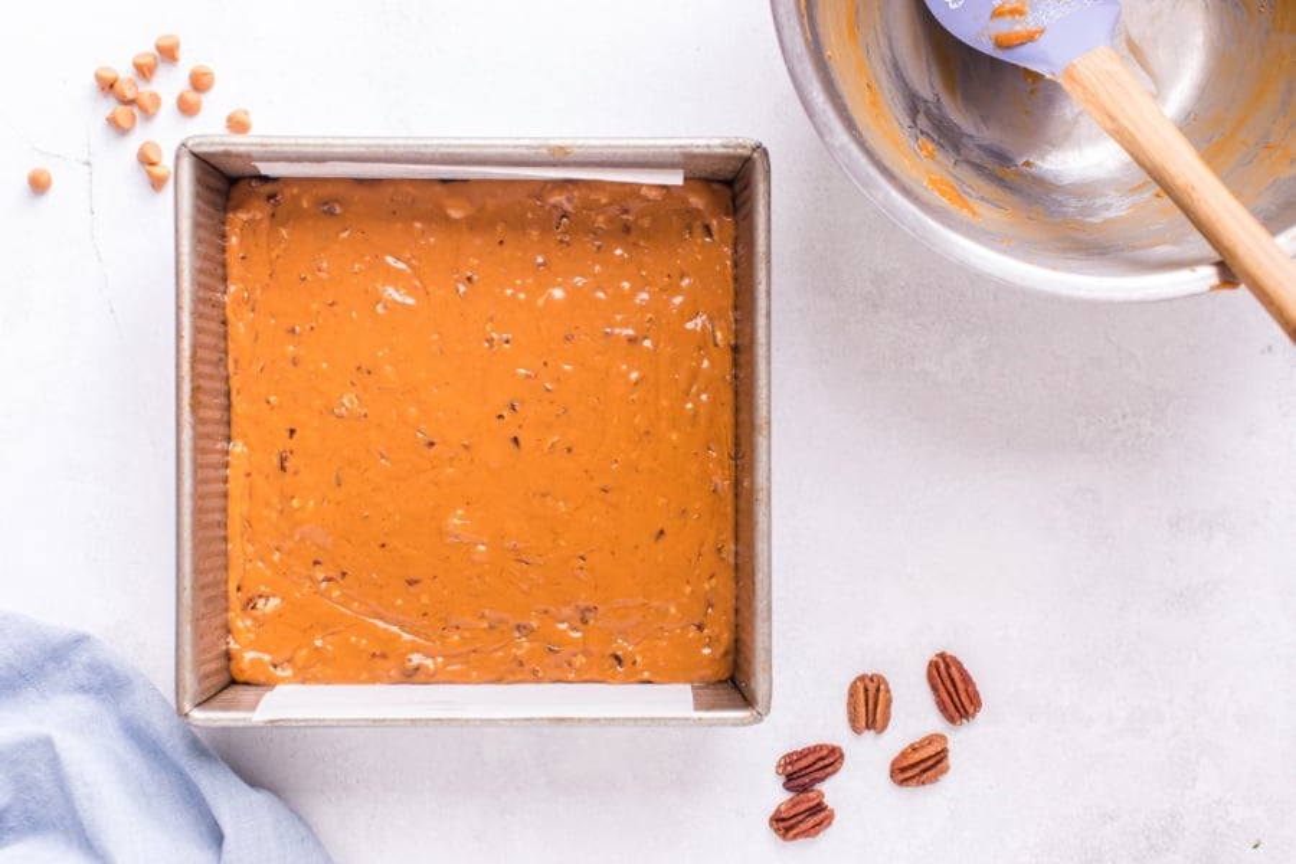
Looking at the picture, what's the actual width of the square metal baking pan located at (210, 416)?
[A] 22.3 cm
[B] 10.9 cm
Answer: A
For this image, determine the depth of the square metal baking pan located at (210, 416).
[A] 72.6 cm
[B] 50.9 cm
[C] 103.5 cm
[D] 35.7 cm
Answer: A
